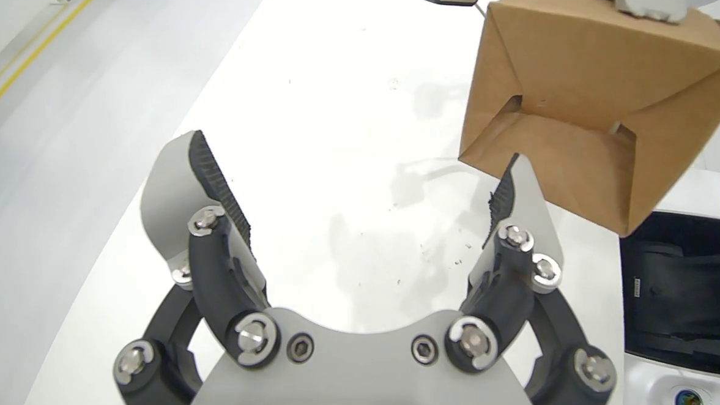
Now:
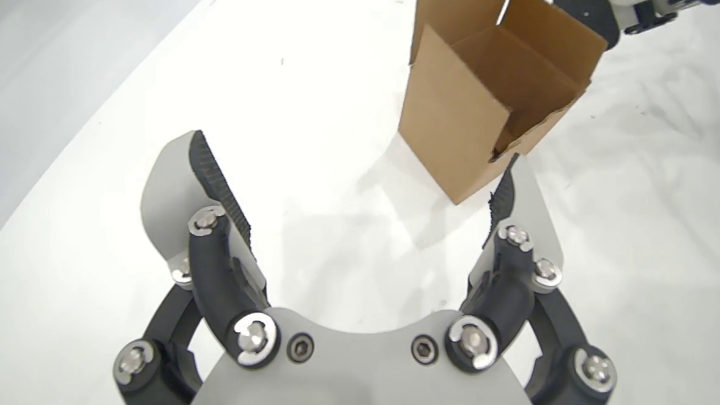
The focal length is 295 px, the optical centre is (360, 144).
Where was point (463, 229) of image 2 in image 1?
[405, 166]
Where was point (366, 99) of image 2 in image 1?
[344, 99]
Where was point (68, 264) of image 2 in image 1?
hidden
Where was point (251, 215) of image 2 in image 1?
[280, 175]
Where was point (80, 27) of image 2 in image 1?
[114, 75]
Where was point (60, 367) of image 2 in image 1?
hidden
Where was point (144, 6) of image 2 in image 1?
[166, 49]
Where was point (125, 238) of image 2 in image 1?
hidden
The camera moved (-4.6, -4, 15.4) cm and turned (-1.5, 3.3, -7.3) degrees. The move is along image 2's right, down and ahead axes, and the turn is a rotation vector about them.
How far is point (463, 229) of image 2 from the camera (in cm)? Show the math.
Match in image 1: (405, 166)
Lens distortion: small
Corrected for the turn = (405, 166) rotated by (1.5, -3.3, 7.3) degrees = (385, 163)
Parallax in x = 385 - 463 = -78 px
Pixels from centre = 385 - 360 = 25 px
Depth = (focal length * move right - pixels from centre * move ahead) / parallax = (295 * (-4.6) - 25 * 15.4) / (-78) = (-1357 - 385) / (-78) = -1742 / (-78) = 22.3 cm
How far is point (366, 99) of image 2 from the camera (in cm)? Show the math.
Match in image 1: (344, 99)
Lens distortion: small
Corrected for the turn = (344, 99) rotated by (1.5, -3.3, 7.3) degrees = (333, 88)
Parallax in x = 333 - 366 = -33 px
Pixels from centre = 333 - 360 = -27 px
Depth = (focal length * move right - pixels from centre * move ahead) / parallax = (295 * (-4.6) - (-27) * 15.4) / (-33) = (-1357 - (-415.8)) / (-33) = -941.2 / (-33) = 28.5 cm
